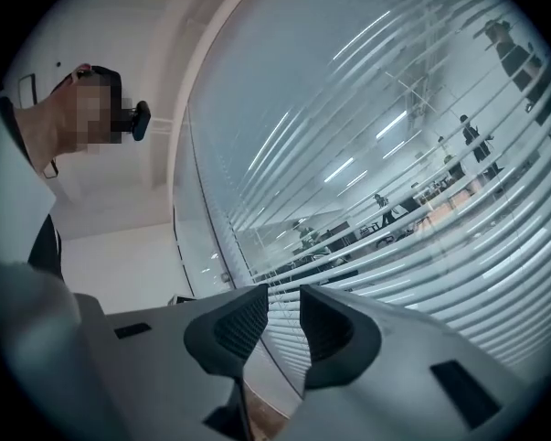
Tell me the distance from the viewpoint to the surface at (222,109). Measure in centimetres. Round it. Say it as you would aloud.
Answer: Thirty-four centimetres.
how far away is the surface at (256,208) from the camera in this shot
Measure in centimetres. Round it. Say it as you would aloud.
Answer: Twenty-nine centimetres.
I want to know how far the surface at (212,168) is from the camera. Measure in centimetres. Round it. Say it as you would aloud.
Answer: Forty-one centimetres.
What is the depth value of the surface at (176,300)? Measure in centimetres. Round it. Say it as you would aloud.
Answer: Twenty-six centimetres.
Between the surface at (342,224) and the surface at (306,257), which is nearer the lens?
Answer: The surface at (342,224).
Tell me the distance from the viewpoint to the surface at (166,285). Measure in centimetres. Round it. Say it as you would aloud.
Answer: One hundred fifty-two centimetres.
Find the real distance, not the image one, between the surface at (212,168) and the surface at (222,109). Measure in centimetres. Round it. Say it as you would aloud.
Answer: Nineteen centimetres.
What distance is there between the surface at (306,257) and the surface at (342,224)? Measure in centimetres. Round it. Say it as you would aloud.
Answer: Eight centimetres.
